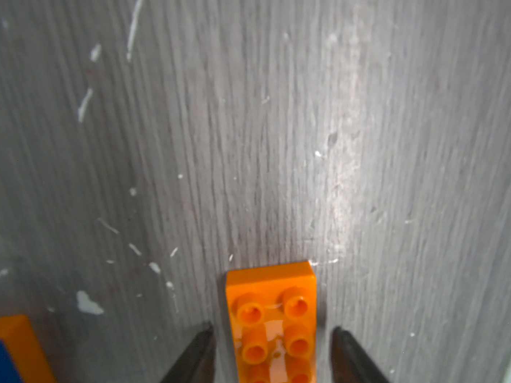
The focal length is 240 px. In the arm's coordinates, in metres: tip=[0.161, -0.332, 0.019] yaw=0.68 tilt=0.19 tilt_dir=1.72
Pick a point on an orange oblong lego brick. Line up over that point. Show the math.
Orange oblong lego brick: at (274, 342)
Going straight down, the gripper lands at: (269, 347)
Gap right in the image ≈ 0.001 m
Gap up in the image ≈ 0.006 m
Image right, in the arm's axes = (cos(yaw), sin(yaw)) = (cos(0.68), sin(0.68)) = (0.778, 0.629)
Image up, in the arm's axes = (-sin(yaw), cos(yaw)) = (-0.629, 0.778)
Move = gap right × image right + gap up × image up = 0.001 × (0.778, 0.629) + 0.006 × (-0.629, 0.778) = (-0.003, 0.005) m
Goal = tip + move = (0.161, -0.332) + (-0.003, 0.005) = (0.158, -0.327) m
Distance to move = √((-0.003)² + 0.005²) = 0.006 m
Lined up before moving (within 0.02 m)? 0.006 < 0.02, so yes
